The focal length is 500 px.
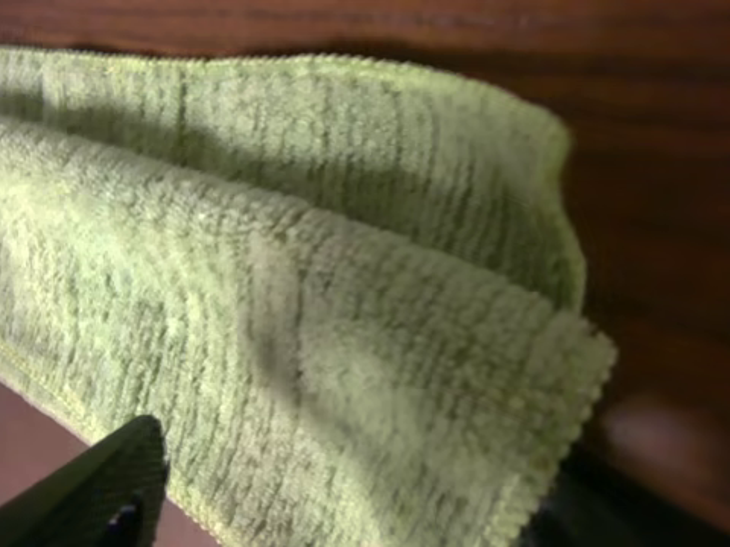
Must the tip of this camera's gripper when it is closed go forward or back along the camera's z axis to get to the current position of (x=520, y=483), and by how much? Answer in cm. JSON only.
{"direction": "back", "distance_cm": 2.2}

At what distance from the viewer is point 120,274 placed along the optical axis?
12.6cm

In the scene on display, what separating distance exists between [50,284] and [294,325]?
9.6 centimetres

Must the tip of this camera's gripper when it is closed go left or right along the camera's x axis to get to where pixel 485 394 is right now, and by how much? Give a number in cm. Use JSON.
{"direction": "right", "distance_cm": 2.5}

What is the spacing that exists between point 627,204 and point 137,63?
11.8cm

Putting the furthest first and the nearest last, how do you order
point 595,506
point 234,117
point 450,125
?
point 234,117
point 450,125
point 595,506

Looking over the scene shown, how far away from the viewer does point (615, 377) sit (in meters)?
0.088

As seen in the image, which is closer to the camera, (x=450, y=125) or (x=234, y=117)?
(x=450, y=125)

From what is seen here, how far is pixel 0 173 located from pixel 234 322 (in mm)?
92

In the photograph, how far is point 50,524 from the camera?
60mm

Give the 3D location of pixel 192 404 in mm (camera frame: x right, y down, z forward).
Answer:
(-44, 33, 122)

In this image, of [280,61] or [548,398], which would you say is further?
[280,61]

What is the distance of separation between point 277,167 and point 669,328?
8.0cm

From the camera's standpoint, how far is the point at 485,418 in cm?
7.4

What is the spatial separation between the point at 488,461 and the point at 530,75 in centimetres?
6.3

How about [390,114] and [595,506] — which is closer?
[595,506]

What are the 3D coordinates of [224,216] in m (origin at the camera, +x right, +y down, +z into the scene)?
(-0.028, -0.011, 0.097)

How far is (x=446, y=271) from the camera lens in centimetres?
8.2

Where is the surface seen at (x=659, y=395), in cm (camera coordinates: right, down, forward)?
(4.9, 2.0, 8.5)

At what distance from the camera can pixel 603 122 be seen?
3.19 inches

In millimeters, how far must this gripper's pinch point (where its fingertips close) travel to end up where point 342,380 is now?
16

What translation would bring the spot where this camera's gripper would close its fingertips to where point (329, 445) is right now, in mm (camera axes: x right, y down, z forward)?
(0, 0, 4)

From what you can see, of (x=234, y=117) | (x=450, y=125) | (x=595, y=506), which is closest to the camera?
(x=595, y=506)

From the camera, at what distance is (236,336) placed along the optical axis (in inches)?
4.27

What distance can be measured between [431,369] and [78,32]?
0.137m

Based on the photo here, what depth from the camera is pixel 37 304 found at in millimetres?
149

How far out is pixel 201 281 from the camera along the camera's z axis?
0.108m
